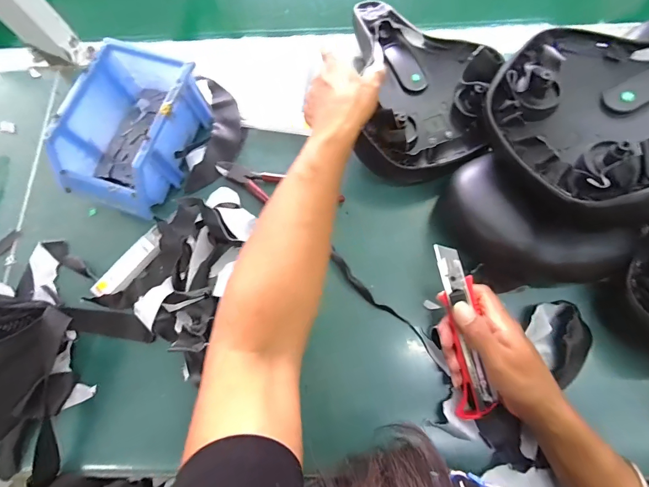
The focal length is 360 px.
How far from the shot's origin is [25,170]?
494 millimetres

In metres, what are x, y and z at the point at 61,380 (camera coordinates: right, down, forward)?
(-0.270, 0.141, 0.391)

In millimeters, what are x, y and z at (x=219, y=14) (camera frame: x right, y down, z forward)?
(-285, -634, 1021)

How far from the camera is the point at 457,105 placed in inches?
15.68

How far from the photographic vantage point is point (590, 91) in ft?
1.05

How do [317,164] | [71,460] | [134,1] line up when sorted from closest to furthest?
[317,164]
[71,460]
[134,1]

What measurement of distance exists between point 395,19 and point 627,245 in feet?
1.20

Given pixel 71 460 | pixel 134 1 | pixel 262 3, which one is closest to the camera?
pixel 71 460

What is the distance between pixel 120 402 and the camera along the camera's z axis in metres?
0.40

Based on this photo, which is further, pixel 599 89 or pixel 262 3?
pixel 262 3

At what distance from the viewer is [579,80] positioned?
0.32 m

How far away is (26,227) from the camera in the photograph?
1.530 feet

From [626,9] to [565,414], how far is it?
1.38 m

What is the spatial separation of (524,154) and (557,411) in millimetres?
220

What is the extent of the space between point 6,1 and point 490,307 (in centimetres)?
62.5

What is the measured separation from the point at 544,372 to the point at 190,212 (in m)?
0.40

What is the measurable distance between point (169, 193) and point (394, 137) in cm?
27.9

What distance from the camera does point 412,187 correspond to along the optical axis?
1.377 feet

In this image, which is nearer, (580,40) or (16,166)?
(580,40)

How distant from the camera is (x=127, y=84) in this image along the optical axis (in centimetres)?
48.1

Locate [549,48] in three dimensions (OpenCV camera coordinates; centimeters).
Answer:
(20.9, -18.1, 32.6)

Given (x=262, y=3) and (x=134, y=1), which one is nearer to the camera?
(x=134, y=1)

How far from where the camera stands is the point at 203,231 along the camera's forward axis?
0.42 metres
